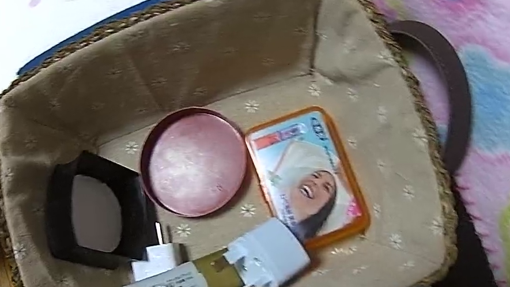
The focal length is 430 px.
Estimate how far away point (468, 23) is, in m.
0.181
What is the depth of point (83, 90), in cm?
24.1
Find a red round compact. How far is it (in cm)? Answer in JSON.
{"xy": [193, 155], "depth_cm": 29.4}
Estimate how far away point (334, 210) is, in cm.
26.9
